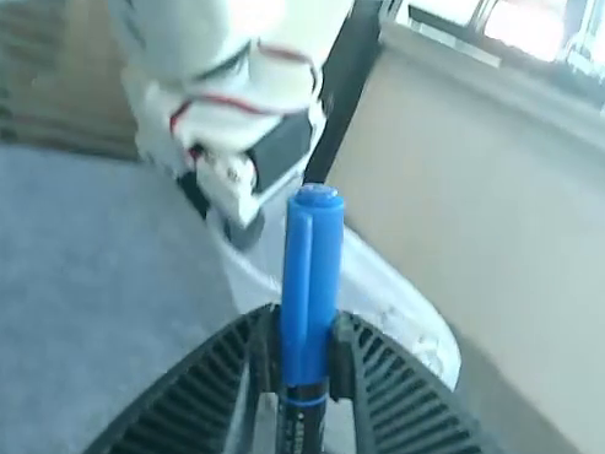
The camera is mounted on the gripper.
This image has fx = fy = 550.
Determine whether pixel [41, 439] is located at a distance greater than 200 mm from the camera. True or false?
true
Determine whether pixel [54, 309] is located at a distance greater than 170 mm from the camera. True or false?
true
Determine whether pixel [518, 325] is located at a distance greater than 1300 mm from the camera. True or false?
false
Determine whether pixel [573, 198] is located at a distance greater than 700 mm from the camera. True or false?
false
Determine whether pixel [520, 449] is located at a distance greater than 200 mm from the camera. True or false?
true
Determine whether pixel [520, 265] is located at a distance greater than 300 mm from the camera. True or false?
true
